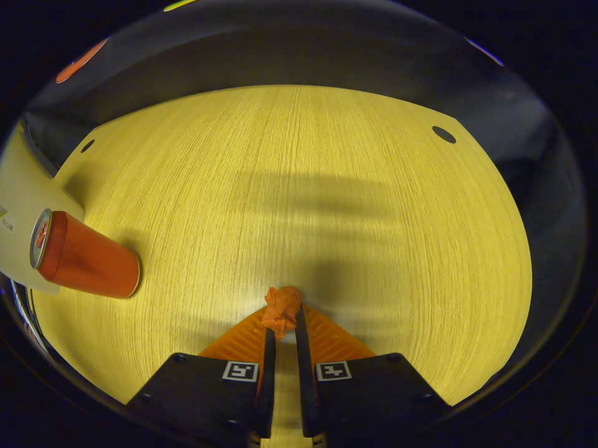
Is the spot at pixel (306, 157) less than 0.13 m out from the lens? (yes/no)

no

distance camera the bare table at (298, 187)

about 0.214 m

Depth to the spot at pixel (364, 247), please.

about 0.185 m

